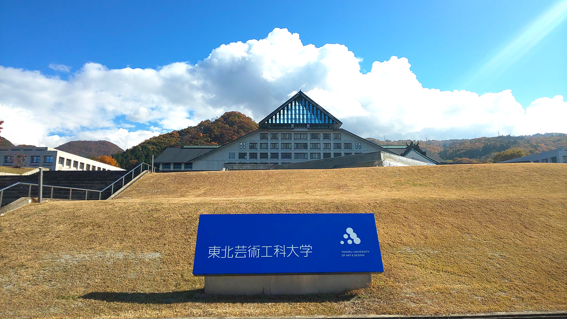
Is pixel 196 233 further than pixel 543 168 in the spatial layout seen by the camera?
No

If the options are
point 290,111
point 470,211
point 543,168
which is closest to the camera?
point 470,211

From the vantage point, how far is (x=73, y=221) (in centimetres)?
1081

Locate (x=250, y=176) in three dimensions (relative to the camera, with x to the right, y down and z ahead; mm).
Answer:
(-2196, 1132, 22641)

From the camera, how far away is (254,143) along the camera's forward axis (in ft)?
208

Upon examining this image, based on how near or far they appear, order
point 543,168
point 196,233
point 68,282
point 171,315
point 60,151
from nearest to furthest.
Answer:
point 171,315 → point 68,282 → point 196,233 → point 543,168 → point 60,151

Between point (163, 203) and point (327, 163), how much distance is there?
22.4 metres

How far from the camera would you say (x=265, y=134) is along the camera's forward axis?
209 feet

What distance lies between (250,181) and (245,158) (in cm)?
4168

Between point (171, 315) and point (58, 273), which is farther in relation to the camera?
point (58, 273)

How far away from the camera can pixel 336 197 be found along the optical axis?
14320mm

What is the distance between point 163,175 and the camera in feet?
76.9

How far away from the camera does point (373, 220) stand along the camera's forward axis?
26.0 ft

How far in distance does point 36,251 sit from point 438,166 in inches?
904

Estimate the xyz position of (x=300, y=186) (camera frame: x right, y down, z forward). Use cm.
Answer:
(98, 153, 1909)

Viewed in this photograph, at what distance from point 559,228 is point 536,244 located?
2.01 meters

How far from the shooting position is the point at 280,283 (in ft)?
23.7

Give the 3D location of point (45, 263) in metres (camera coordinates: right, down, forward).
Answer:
(-5.89, 2.59, 8.34)

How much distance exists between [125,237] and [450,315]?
28.0 feet

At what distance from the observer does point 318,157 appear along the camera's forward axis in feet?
210

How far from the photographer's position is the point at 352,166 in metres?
31.0

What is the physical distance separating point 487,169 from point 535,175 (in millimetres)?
2509

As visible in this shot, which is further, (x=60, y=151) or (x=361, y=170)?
(x=60, y=151)
